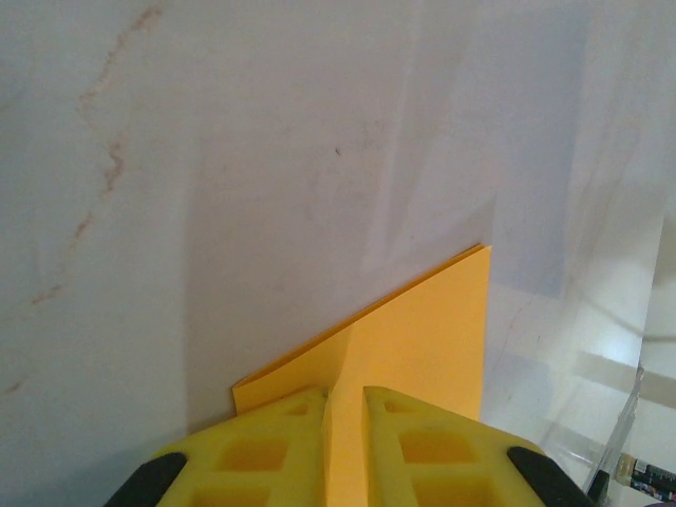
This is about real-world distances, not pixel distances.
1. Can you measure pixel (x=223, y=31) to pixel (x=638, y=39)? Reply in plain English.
Pixel (x=638, y=39) lies at a distance from pixel (x=223, y=31) of about 28.4 cm.
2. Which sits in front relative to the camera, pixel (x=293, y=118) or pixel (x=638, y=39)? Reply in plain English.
Of pixel (x=293, y=118) and pixel (x=638, y=39), the lower depth value goes to pixel (x=293, y=118).
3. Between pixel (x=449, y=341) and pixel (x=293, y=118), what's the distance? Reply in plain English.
Measured point to point, pixel (x=449, y=341) and pixel (x=293, y=118) are 9.2 cm apart.
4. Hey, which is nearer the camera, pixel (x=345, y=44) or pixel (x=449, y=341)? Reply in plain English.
When pixel (x=345, y=44) and pixel (x=449, y=341) are compared by distance to the camera, the closer is pixel (x=345, y=44).
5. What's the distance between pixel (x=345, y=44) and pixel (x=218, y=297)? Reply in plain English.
The actual distance between pixel (x=345, y=44) and pixel (x=218, y=297) is close to 5.5 cm.
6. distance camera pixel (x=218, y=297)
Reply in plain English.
Looking through the camera, pixel (x=218, y=297) is about 7.2 cm away.
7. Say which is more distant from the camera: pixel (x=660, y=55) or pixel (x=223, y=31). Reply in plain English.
Measured from the camera, the farther of pixel (x=660, y=55) and pixel (x=223, y=31) is pixel (x=660, y=55).
